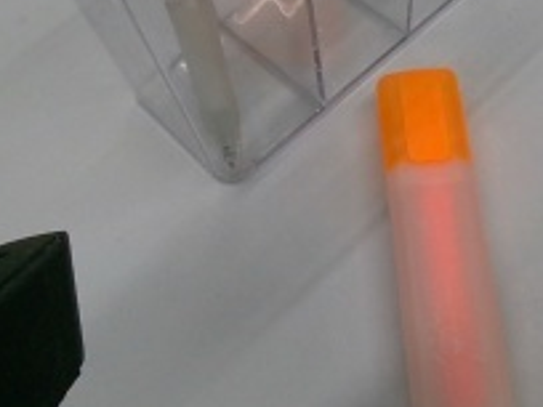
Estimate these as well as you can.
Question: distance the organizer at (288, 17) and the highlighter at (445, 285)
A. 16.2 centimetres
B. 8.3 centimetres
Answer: B.

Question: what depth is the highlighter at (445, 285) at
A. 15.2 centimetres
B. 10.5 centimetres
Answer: A.

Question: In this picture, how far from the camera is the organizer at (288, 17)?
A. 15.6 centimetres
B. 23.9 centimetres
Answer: A.

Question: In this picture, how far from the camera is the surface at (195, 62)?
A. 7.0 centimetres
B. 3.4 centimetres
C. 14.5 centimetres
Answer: C.

